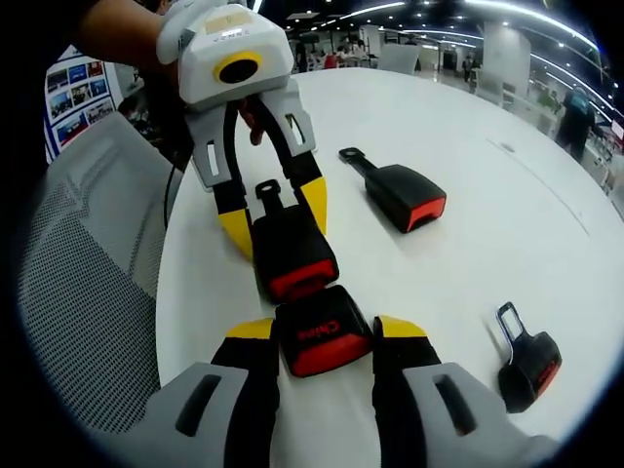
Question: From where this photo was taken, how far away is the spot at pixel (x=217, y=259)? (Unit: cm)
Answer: 17.4 cm

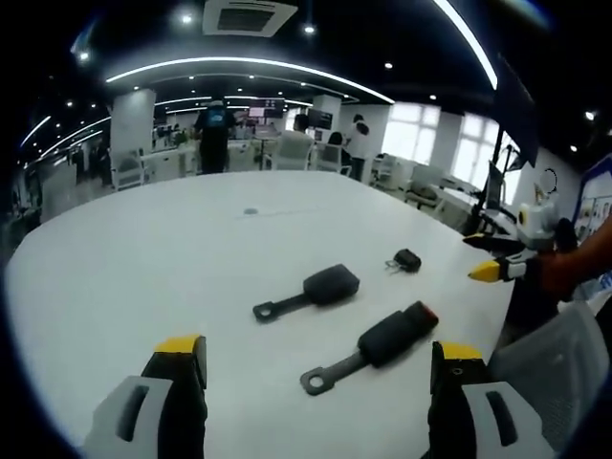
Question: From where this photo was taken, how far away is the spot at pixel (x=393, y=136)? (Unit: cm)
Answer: 471.3 cm

